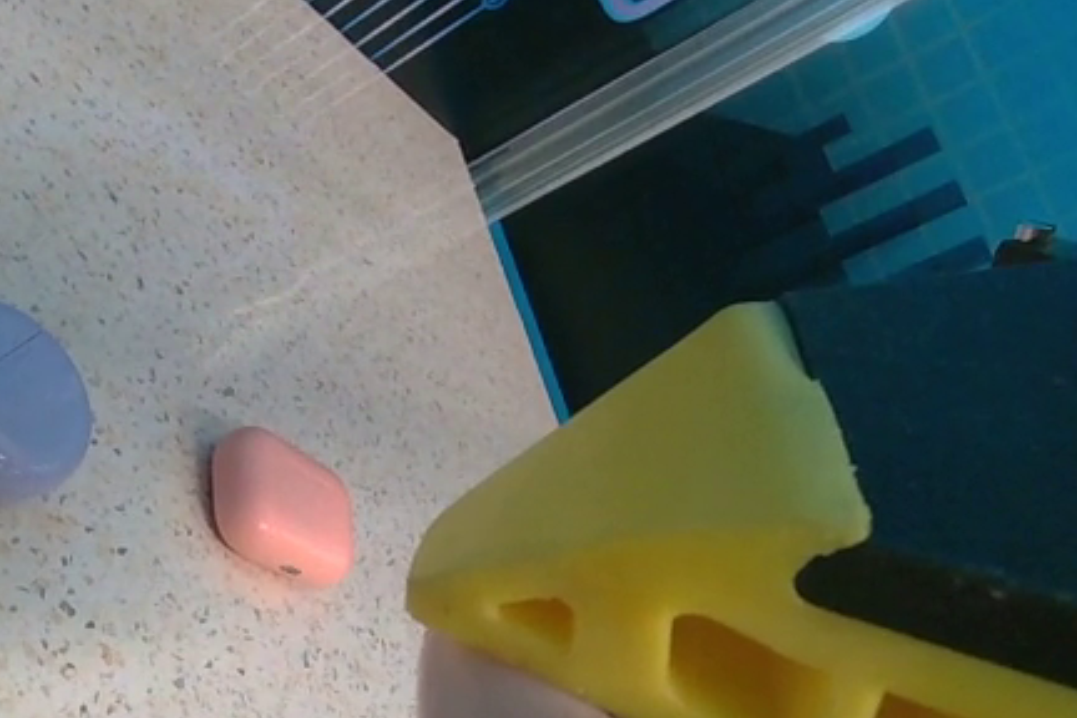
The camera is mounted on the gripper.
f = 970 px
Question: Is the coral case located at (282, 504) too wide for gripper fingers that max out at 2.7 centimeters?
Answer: yes

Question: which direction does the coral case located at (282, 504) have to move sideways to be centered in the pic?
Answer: right

